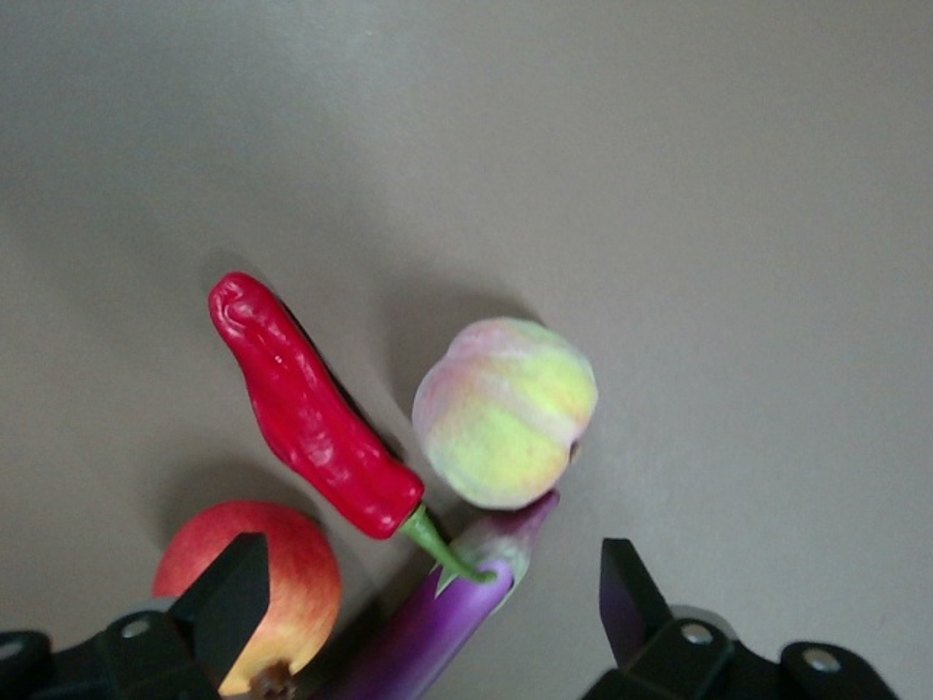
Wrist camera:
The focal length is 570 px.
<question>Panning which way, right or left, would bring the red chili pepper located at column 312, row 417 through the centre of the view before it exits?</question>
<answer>left</answer>
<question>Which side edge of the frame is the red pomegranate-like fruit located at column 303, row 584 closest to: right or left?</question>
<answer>left</answer>
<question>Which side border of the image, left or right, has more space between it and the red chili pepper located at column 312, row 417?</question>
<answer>right</answer>
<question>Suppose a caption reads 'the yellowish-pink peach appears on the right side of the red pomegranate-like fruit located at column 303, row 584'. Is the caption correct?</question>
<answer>yes</answer>
